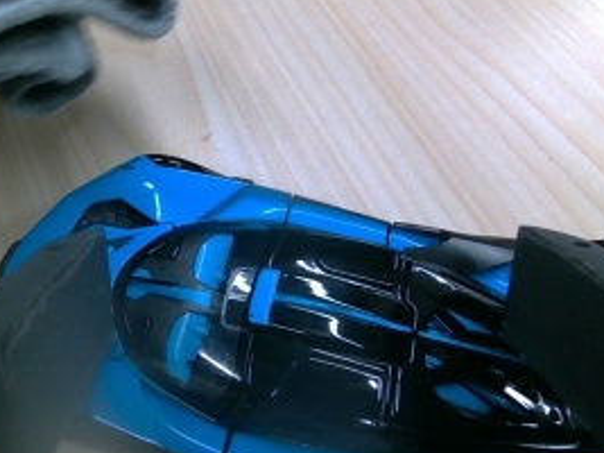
Tell me how far into the scene point (514,150) sits, measured from the camera.
A) 7 inches B) 10 inches
A)

What distance is point (596,73) from the camera at?
A) 28 inches B) 7 inches C) 14 inches
B)

Please verify whether the lens is less than 3 inches from point (12,220).
A) Yes B) No
B)

Which one is farther, camera-wise: point (179,426) or point (408,209)?
A) point (408,209) B) point (179,426)
A)

I'd like to know the distance between point (596,73) and point (399,139).
A) 6 inches B) 3 inches
B)

Tell me the distance from the viewpoint to point (78,161). A rough figure will do.
6 inches

How far is point (408,209) from point (12,220)?
A) 4 inches B) 10 inches C) 7 inches
A)

